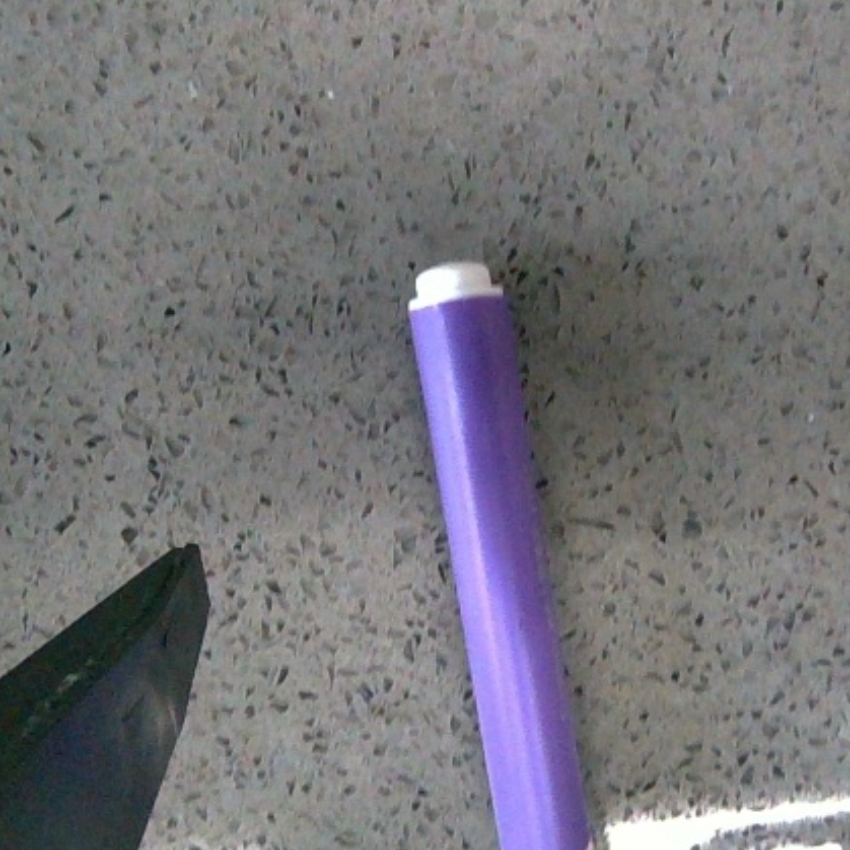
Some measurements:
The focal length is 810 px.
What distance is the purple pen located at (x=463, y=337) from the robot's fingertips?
0.04 m
